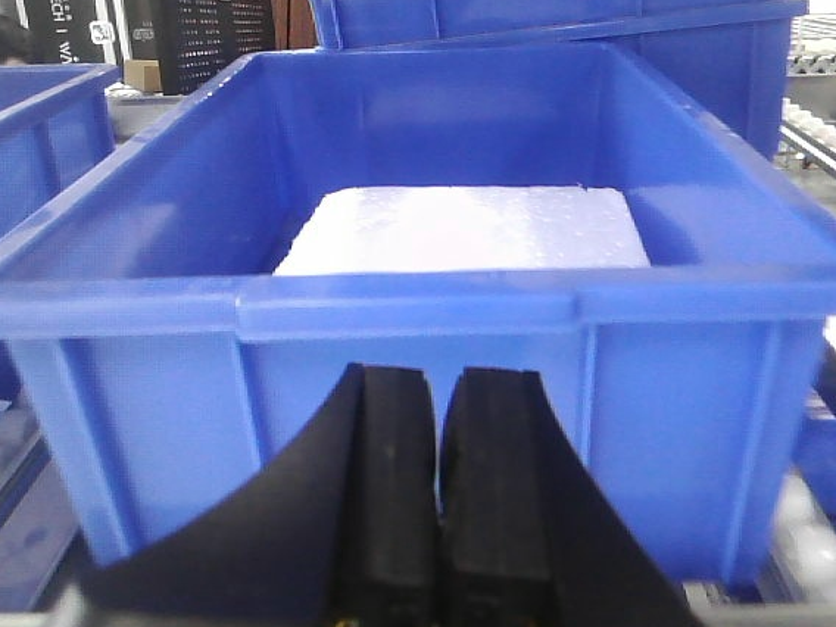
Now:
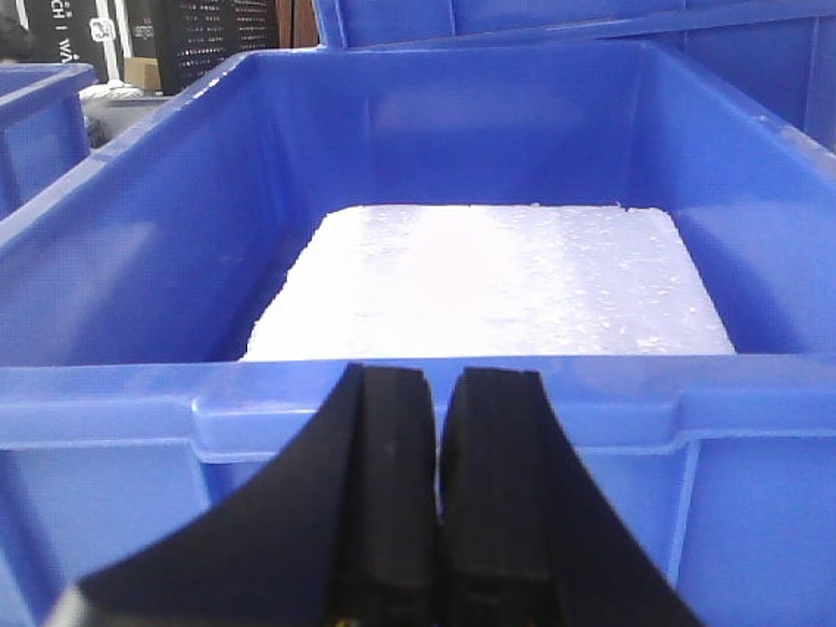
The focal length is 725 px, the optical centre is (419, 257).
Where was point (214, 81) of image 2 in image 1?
[226, 79]
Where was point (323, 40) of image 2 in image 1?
[320, 42]
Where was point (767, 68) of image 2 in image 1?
[715, 67]
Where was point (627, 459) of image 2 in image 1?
[545, 342]
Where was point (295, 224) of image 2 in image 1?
[296, 207]
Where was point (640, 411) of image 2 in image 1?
[549, 300]
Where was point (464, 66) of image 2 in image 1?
[447, 66]
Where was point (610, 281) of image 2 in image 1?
[565, 246]
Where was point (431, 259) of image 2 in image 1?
[416, 230]
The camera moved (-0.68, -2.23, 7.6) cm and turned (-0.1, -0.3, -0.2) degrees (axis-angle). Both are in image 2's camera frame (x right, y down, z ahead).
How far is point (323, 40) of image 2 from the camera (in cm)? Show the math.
Same point in image 1: (320, 42)
Lens distortion: small
Corrected for the turn = (320, 42) rotated by (0.1, 0.3, 0.2) degrees = (325, 40)
Parallax in x = 325 - 323 = 2 px, too small to triangulate
Estimated depth ≈ 62.8 cm
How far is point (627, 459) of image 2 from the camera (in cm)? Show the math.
Same point in image 1: (545, 342)
Lens distortion: small
Corrected for the turn = (545, 342) rotated by (0.1, 0.3, 0.2) degrees = (549, 341)
Parallax in y = 341 - 459 = -118 px
Pixels from centre = 341 - 257 = 84 px
Depth = (focal length · move down - pixels from centre · move ahead) / parallax = (725 · (-2.23) - 84 · 7.6) / (-118) = (-1616.75 - 638.4) / (-118) = -2255.15 / (-118) = 19.1 cm
